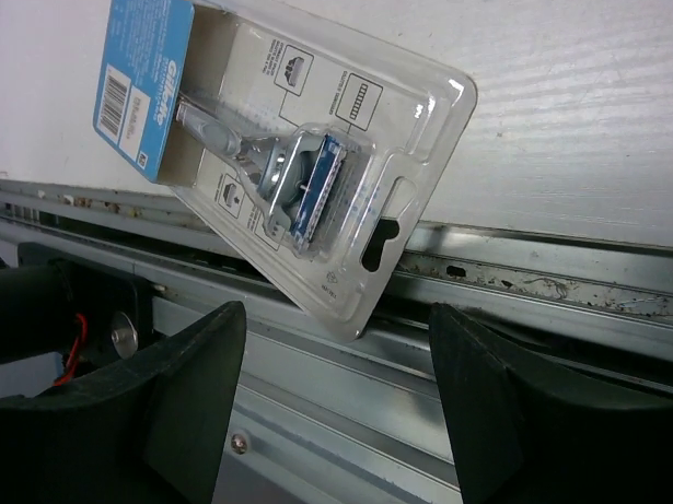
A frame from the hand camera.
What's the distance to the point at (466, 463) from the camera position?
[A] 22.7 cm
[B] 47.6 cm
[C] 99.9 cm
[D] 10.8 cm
D
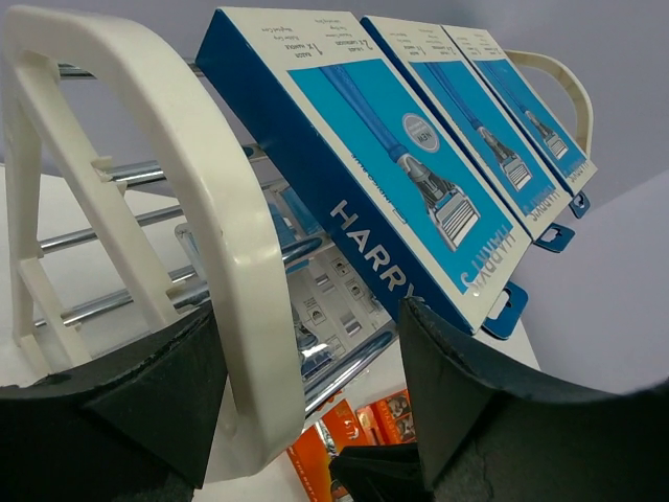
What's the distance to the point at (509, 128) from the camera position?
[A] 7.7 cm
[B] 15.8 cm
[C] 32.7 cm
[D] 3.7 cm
C
